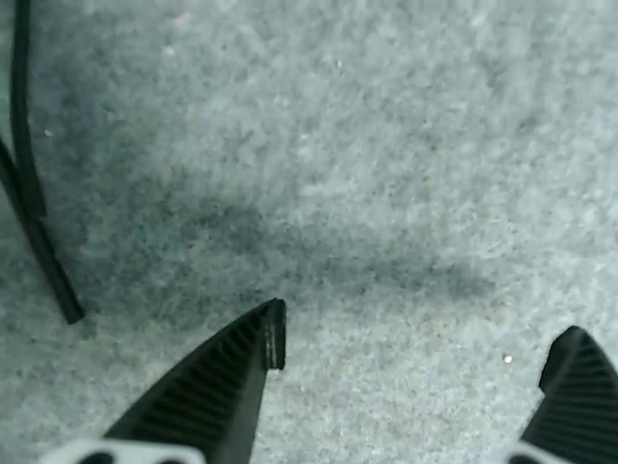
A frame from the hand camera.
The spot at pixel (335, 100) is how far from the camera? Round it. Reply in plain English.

Seen from the camera, the spot at pixel (335, 100) lies at a depth of 12 centimeters.

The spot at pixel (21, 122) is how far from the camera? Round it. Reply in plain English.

Seen from the camera, the spot at pixel (21, 122) lies at a depth of 12 centimeters.

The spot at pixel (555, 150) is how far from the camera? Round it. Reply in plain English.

Seen from the camera, the spot at pixel (555, 150) lies at a depth of 13 centimeters.

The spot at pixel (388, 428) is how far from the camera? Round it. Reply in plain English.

Seen from the camera, the spot at pixel (388, 428) lies at a depth of 14 centimeters.

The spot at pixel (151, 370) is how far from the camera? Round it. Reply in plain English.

Seen from the camera, the spot at pixel (151, 370) lies at a depth of 14 centimeters.

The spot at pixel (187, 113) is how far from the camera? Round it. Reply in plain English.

Seen from the camera, the spot at pixel (187, 113) lies at a depth of 12 centimeters.

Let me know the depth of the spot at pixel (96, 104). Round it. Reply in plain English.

The spot at pixel (96, 104) has a depth from the camera of 12 centimeters.

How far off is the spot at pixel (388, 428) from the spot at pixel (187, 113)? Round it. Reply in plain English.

From the spot at pixel (187, 113) to the spot at pixel (388, 428) it is 11 centimeters.

